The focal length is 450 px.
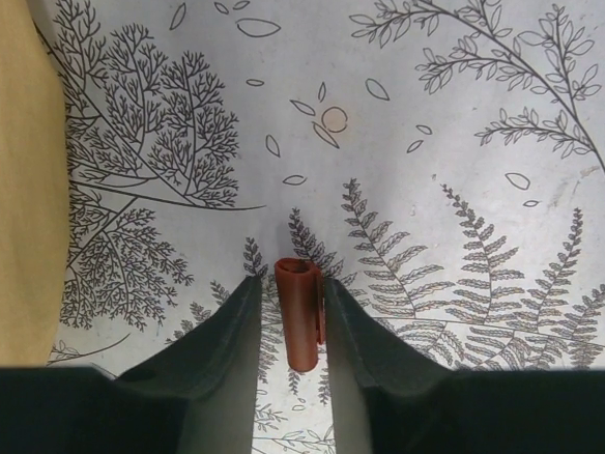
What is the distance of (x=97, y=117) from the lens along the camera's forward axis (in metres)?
0.127

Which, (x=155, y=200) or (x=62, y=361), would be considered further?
(x=62, y=361)

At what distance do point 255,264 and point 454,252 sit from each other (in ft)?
0.214

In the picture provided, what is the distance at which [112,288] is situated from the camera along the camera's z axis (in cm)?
15.2

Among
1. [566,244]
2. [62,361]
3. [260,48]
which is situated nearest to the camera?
[260,48]

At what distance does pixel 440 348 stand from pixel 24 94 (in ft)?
0.500

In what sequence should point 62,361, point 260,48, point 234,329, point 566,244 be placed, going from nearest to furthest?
point 234,329 < point 260,48 < point 566,244 < point 62,361

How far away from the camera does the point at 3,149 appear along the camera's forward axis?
0.367ft

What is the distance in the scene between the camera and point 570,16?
0.376ft

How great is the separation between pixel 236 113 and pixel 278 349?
0.086m

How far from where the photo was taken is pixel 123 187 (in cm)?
13.6

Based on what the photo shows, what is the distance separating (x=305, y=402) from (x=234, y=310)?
8.4cm

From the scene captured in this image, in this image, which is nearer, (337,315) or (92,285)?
(337,315)

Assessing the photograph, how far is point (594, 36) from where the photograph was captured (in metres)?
0.117

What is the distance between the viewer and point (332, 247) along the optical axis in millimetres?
145

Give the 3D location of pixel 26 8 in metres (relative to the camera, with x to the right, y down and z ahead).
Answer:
(-0.066, -0.052, 0.105)

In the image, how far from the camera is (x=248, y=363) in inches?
4.01

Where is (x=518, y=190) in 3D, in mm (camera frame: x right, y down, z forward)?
(66, -11, 135)

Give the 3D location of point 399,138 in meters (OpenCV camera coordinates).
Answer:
(0.028, -0.026, 0.129)

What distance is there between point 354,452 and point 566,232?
10.8 cm

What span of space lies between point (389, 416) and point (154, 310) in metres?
0.126

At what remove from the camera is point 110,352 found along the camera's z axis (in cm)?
16.5

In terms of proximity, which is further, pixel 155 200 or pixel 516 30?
pixel 155 200
